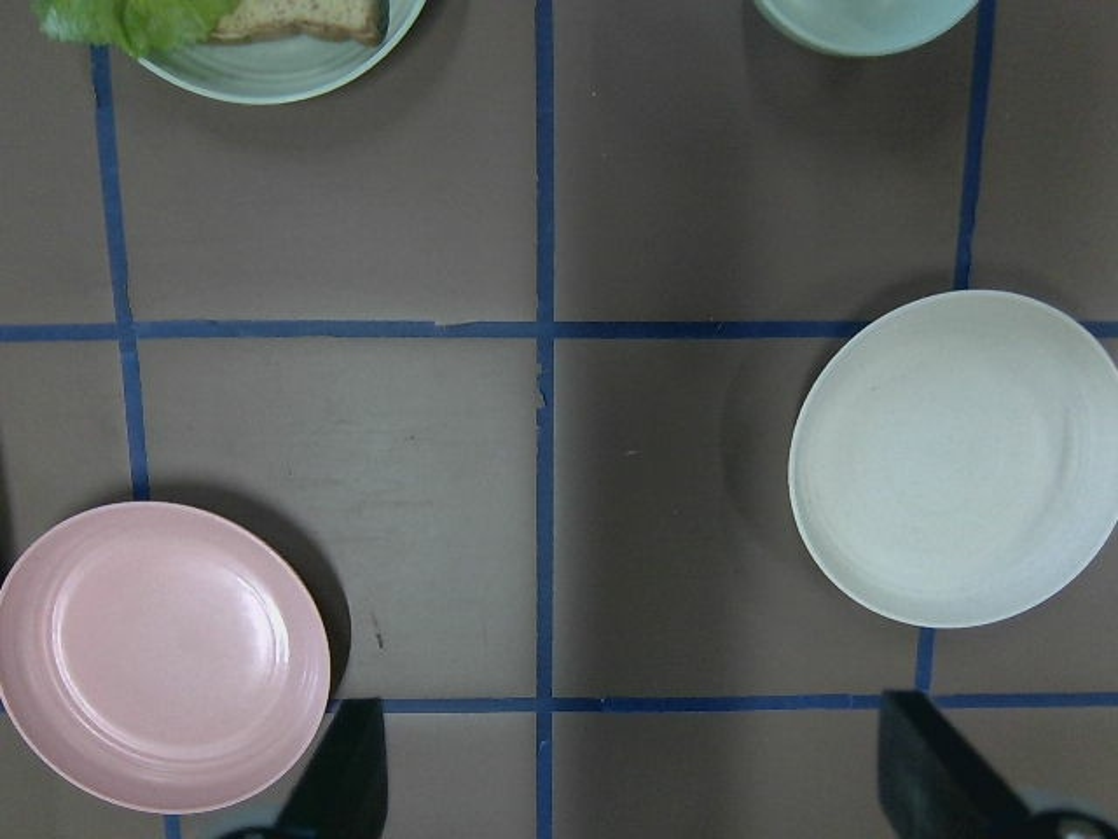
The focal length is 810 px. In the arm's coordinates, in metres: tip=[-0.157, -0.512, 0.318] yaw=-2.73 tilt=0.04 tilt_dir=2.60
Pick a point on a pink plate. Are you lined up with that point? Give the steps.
Pink plate: pixel (165, 654)
Going straight down, the gripper lands at: (575, 439)
Error right in the picture ~ -0.259 m
Error up in the picture ~ -0.130 m
Picture right, in the arm's axes = (cos(yaw), sin(yaw)) = (cos(-2.73), sin(-2.73)) = (-0.916, -0.400)
Picture up, in the arm's axes = (-sin(yaw), cos(yaw)) = (0.400, -0.916)
Move = error right * picture right + error up * picture up = -0.259 * (-0.916, -0.400) + (-0.130) * (0.400, -0.916) = (0.185, 0.223) m
New position = tip + move = (-0.157, -0.512) + (0.185, 0.223) = (0.028, -0.289) m
Distance to move = sqrt(0.185**2 + 0.223**2) = 0.290 m
Lined up (within 0.02 m)? 0.290 >= 0.02, so no
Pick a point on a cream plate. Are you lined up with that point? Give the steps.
Cream plate: pixel (952, 462)
Going straight down, the gripper lands at: (575, 439)
Error right in the picture ~ 0.228 m
Error up in the picture ~ -0.019 m
Picture right, in the arm's axes = (cos(yaw), sin(yaw)) = (cos(-2.73), sin(-2.73)) = (-0.916, -0.400)
Picture up, in the arm's axes = (-sin(yaw), cos(yaw)) = (0.400, -0.916)
Move = error right * picture right + error up * picture up = 0.228 * (-0.916, -0.400) + (-0.019) * (0.400, -0.916) = (-0.216, -0.074) m
New position = tip + move = (-0.157, -0.512) + (-0.216, -0.074) = (-0.373, -0.586) m
Distance to move = sqrt((-0.216)**2 + (-0.074)**2) = 0.228 m
Lined up (within 0.02 m)? 0.228 >= 0.02, so no
